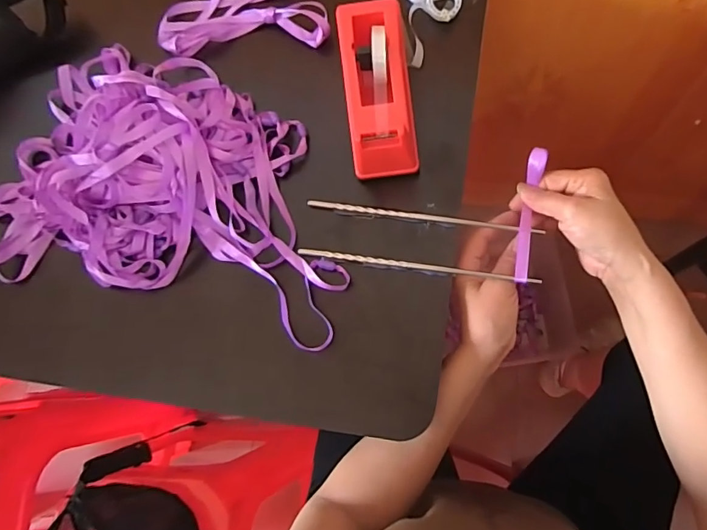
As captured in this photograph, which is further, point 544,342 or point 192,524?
point 544,342

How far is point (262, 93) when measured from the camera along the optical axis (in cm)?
52.6

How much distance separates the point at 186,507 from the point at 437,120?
0.624 meters

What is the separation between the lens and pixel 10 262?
516 mm

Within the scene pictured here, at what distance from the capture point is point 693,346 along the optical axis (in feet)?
1.156

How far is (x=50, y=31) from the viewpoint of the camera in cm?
58.1

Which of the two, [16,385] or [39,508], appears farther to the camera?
[16,385]

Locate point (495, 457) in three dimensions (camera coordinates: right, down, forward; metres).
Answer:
(0.317, 0.426, 1.034)

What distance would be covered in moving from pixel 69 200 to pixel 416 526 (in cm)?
43.5

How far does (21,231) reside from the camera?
0.528m

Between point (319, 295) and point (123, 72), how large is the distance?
0.326 metres

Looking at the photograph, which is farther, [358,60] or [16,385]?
[16,385]

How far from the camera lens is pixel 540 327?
1146mm

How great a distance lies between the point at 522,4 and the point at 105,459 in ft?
2.805

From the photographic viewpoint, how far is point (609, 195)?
1.276 ft

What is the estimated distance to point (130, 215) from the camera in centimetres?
50.2

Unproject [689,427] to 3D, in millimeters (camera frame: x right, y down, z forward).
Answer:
(270, 130, 356)

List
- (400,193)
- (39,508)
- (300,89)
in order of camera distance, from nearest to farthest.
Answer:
(400,193)
(300,89)
(39,508)

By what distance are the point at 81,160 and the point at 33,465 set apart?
61.8 cm

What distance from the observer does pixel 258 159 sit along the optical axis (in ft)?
1.607

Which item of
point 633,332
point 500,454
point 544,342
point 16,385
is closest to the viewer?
point 633,332

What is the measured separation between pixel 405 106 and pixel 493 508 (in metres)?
0.366

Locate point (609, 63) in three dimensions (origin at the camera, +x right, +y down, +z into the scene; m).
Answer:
(0.366, -0.288, 0.648)
